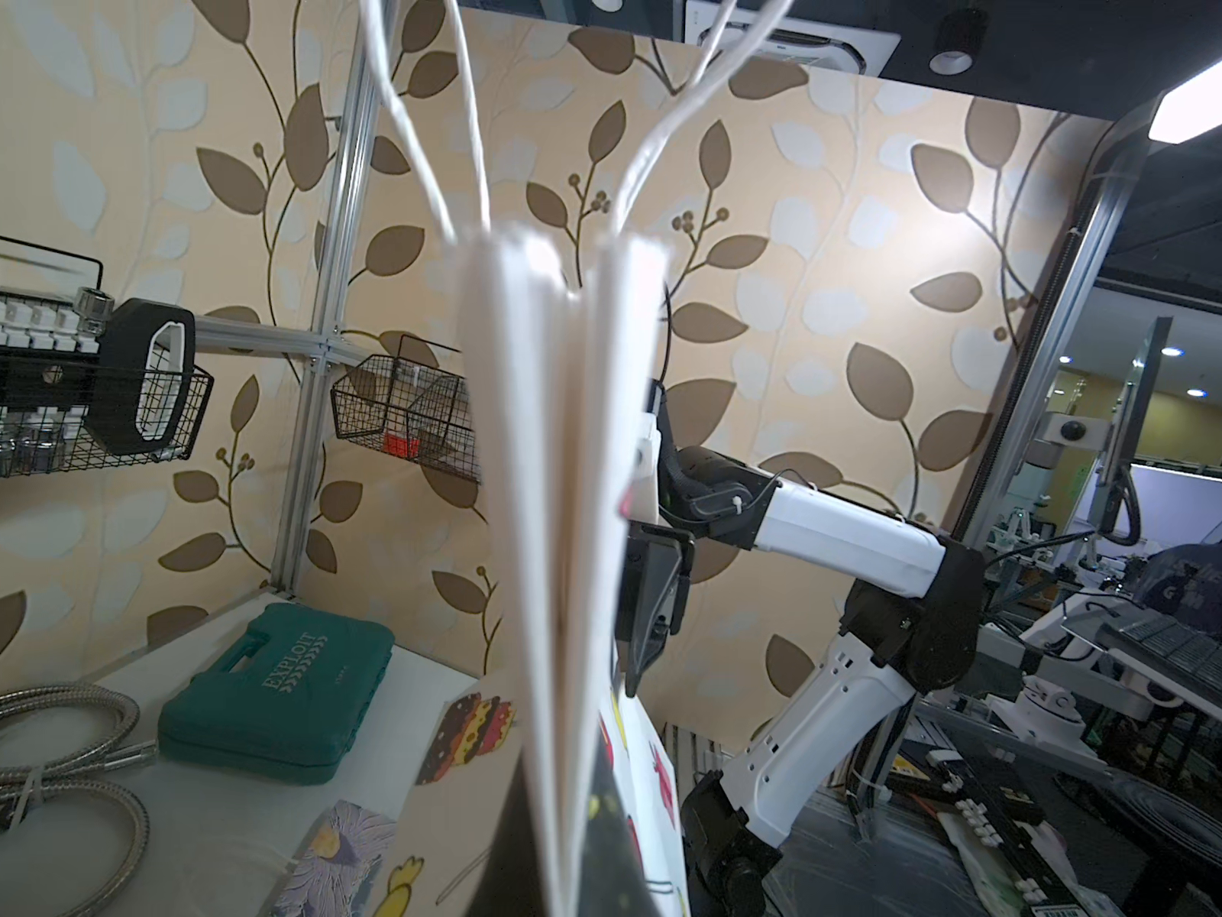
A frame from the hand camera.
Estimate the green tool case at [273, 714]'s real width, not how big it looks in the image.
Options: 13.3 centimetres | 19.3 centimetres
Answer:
19.3 centimetres
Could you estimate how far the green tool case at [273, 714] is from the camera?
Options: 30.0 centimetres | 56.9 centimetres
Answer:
56.9 centimetres
